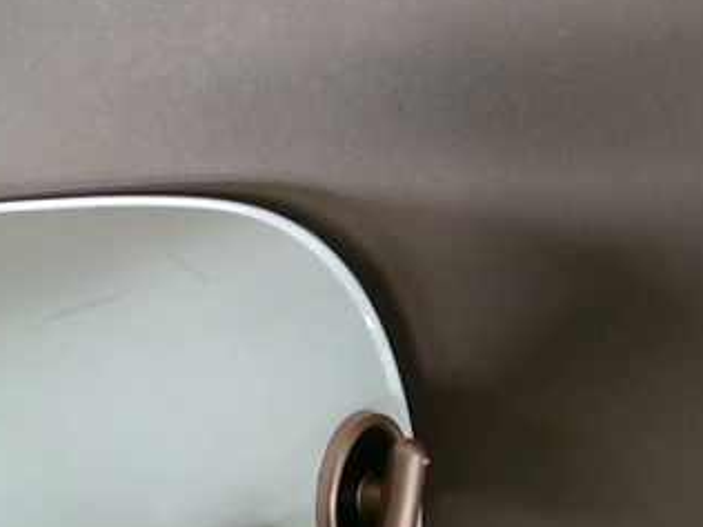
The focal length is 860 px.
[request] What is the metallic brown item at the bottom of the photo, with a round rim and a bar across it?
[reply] It looks like a copper-coloured knob or lever fitting.
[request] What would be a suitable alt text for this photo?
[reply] Close-up of a pale, round-cornered object with a copper-coloured fitting against a brownish-grey background.
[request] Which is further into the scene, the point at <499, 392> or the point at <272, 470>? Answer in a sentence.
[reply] It would be the point at <499, 392>.
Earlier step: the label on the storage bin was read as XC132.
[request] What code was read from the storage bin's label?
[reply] The code read from the label was XC132.
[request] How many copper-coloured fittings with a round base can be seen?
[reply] There is one copper-coloured fitting with a round base.
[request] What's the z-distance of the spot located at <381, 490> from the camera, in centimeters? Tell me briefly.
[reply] Somewhere near 19.5 centimeters.
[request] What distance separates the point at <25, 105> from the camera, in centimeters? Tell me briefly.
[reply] 27.3 centimeters.
